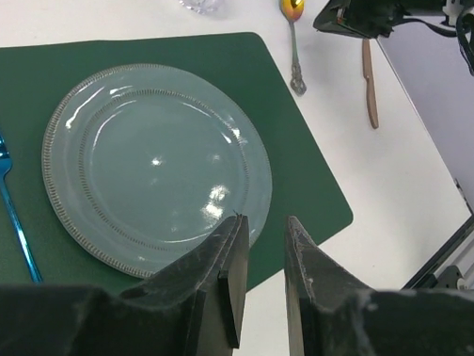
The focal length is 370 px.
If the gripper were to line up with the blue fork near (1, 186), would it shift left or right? left
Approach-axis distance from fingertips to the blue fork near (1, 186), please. 9.0 cm
